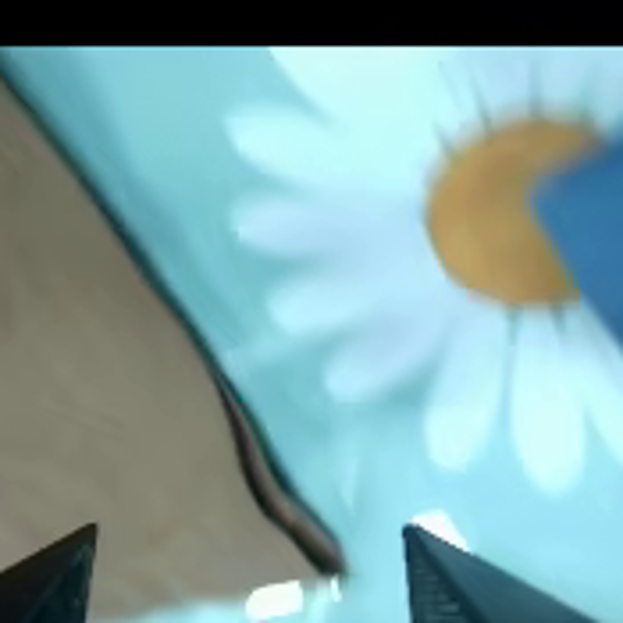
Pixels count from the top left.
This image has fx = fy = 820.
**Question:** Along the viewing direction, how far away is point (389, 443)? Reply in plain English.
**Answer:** From the lens, point (389, 443) is about 8.0 in away.

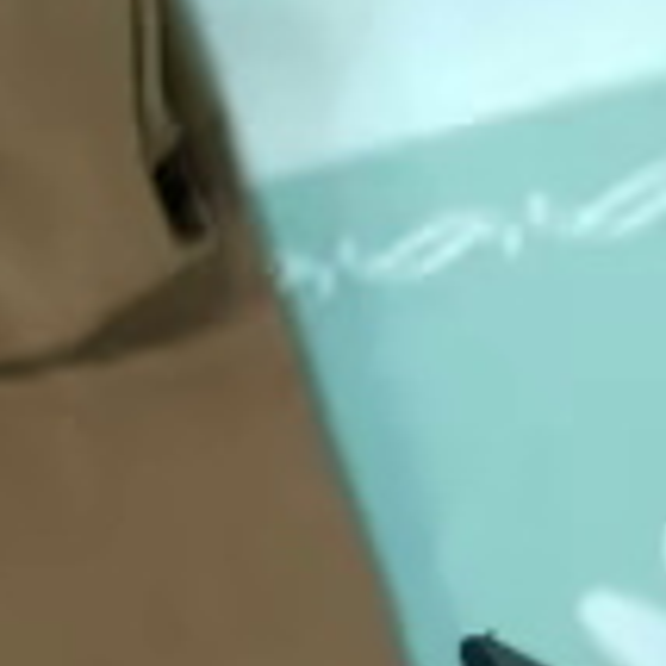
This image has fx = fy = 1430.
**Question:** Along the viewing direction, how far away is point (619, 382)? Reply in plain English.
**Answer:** From the lens, point (619, 382) is about 9.8 in away.

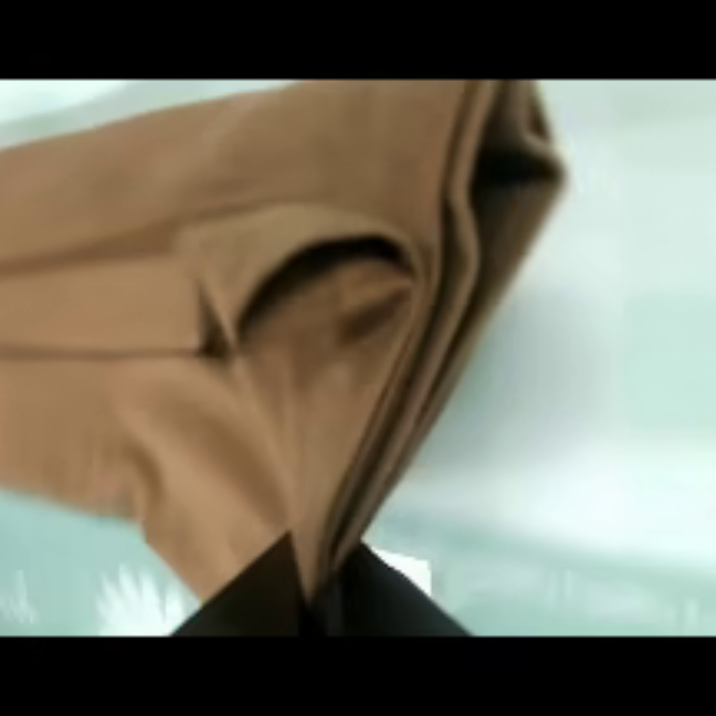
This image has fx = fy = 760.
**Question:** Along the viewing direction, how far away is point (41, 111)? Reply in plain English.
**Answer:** From the lens, point (41, 111) is about 12.2 in away.

